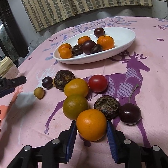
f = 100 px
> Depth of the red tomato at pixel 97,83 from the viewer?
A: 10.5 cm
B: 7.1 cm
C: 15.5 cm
C
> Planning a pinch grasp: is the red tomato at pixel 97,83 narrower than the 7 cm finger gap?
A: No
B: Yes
B
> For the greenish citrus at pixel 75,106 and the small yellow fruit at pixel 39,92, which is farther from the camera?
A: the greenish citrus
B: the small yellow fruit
B
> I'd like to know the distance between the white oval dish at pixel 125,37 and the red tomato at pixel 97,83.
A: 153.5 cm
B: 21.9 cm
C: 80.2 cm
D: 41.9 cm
B
